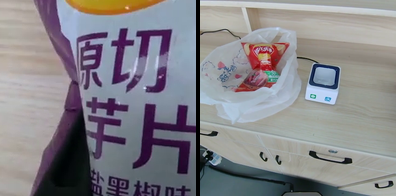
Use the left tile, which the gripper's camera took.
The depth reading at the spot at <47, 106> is 0.199 m.
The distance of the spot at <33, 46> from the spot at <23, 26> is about 0.018 m.
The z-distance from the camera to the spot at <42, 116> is 0.199 m.
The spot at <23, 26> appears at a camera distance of 0.214 m.
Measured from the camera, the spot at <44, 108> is 0.200 m away.
